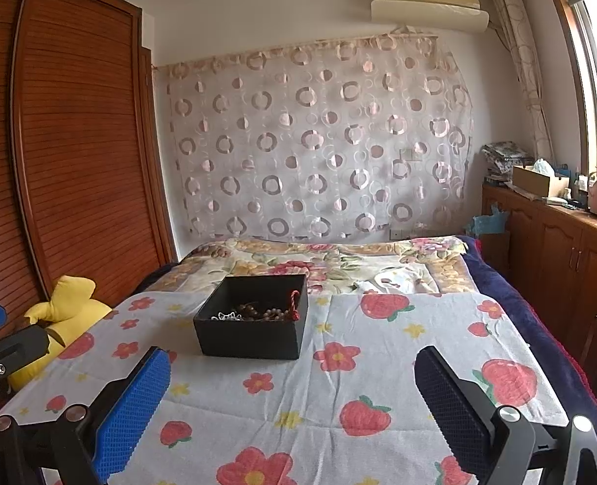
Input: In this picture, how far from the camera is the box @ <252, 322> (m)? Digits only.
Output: 0.33
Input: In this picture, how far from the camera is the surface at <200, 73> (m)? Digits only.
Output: 2.00
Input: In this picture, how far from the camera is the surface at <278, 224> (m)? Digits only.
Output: 2.29
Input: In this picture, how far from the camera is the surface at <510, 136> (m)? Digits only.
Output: 1.80
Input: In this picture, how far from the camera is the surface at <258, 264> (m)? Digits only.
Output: 1.36
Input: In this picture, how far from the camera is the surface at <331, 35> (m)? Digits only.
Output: 1.81
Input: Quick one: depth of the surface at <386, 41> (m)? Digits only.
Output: 1.75
